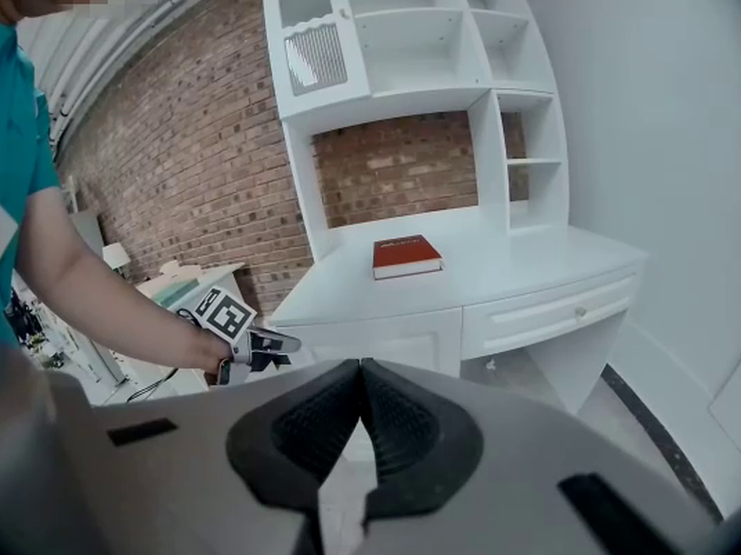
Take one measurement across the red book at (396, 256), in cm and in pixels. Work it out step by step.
Physical size ≈ 16.9 cm
Opposite edges: (374, 260), (437, 251)
Size in pixels = √((437 - 374)² + (260 - 251)²) = 64 px
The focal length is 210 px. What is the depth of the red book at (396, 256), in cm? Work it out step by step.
Depth = focal length · physical size / size in pixels = 210 · 16.9 / 64 = 55.5 cm
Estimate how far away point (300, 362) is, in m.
0.45
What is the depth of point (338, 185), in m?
0.95
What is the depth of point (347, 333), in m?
0.41
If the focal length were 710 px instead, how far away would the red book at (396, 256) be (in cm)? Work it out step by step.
Depth = focal length · physical size / size in pixels = 710 · 16.9 / 64 = 187.5 cm
